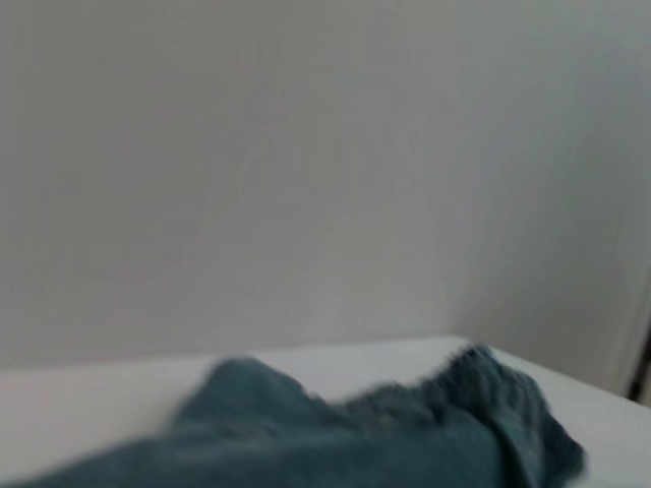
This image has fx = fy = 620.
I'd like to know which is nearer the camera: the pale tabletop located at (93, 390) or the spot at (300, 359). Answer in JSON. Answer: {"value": "pale tabletop located at (93, 390)"}
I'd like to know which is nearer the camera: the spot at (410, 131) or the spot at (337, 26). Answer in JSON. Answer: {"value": "spot at (337, 26)"}
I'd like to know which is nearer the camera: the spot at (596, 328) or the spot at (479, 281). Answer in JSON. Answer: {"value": "spot at (479, 281)"}
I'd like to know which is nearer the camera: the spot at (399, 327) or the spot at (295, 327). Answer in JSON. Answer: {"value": "spot at (295, 327)"}
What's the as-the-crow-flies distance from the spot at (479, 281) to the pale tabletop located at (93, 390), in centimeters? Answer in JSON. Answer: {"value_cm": 51.4}
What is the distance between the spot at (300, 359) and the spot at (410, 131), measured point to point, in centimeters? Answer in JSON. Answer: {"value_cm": 25.4}
